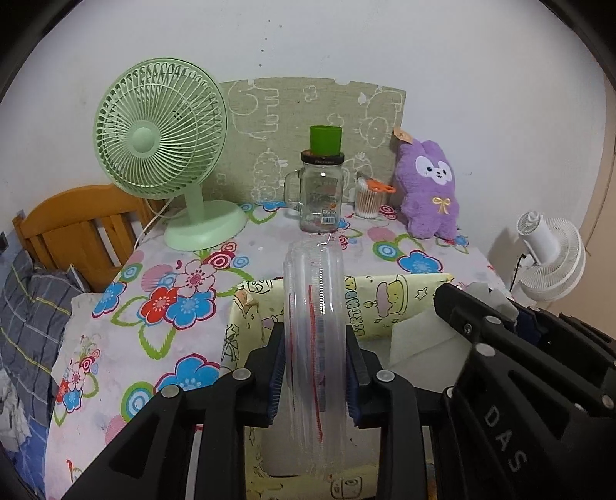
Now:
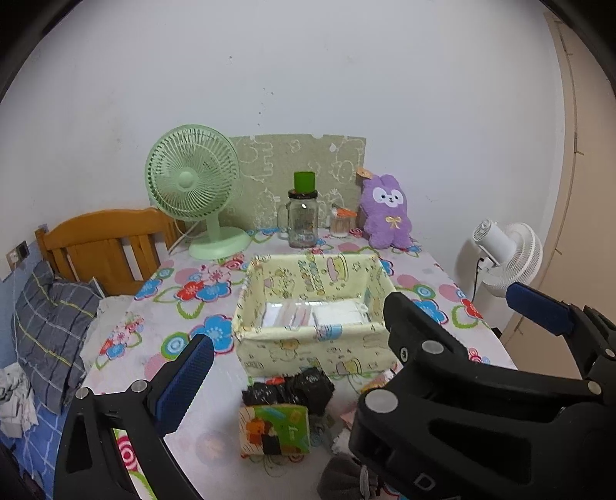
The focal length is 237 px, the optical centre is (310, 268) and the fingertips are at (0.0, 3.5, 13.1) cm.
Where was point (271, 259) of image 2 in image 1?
[273, 289]
